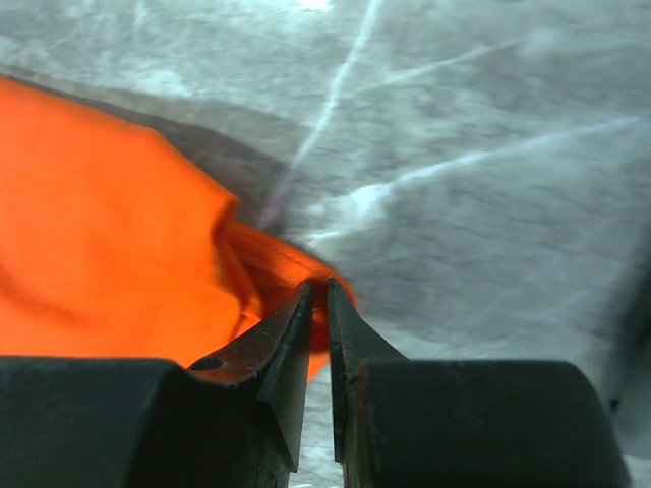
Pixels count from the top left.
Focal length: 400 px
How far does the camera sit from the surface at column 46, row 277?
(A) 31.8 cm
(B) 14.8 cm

B

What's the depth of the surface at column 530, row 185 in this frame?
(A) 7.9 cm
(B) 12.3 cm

B

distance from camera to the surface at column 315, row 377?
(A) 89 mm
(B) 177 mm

B

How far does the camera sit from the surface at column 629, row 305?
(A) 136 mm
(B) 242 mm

A

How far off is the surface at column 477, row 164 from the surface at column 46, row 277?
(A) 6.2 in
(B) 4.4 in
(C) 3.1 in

A

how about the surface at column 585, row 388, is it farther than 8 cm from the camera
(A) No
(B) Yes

A

